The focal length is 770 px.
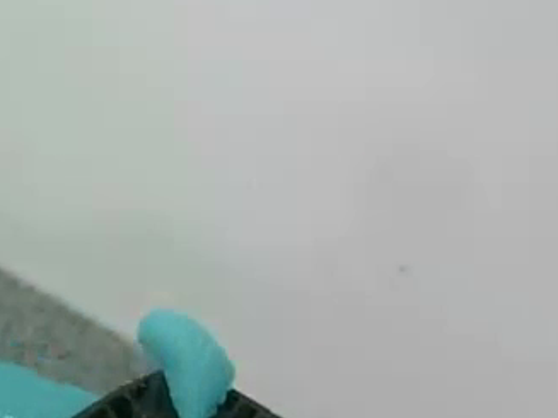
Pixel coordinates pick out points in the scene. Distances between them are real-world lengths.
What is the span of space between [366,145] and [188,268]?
10.9 centimetres

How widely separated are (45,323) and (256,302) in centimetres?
10.5

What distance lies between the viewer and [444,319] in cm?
36.6

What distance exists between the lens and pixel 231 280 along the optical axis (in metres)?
0.375

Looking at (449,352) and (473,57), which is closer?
(473,57)

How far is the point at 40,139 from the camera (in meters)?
0.360

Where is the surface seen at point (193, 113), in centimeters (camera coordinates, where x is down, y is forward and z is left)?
(-4.2, 33.9, 3.7)

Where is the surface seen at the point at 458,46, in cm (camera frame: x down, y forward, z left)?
(-6.2, 30.5, -6.9)

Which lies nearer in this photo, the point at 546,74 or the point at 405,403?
the point at 546,74

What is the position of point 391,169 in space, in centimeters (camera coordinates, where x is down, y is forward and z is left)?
(-1.7, 33.5, -4.8)

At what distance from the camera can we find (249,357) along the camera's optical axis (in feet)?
1.288

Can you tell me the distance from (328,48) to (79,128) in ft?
0.398

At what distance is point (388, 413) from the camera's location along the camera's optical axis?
395 millimetres

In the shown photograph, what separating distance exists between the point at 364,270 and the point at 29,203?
166mm

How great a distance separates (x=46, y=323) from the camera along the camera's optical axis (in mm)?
372

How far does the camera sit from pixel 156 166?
1.165 ft

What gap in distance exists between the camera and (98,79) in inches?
13.37

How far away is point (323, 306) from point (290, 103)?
10.3 cm

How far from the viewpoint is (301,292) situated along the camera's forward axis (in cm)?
37.1

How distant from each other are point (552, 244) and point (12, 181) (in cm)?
25.1

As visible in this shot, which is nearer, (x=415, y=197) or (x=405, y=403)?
(x=415, y=197)
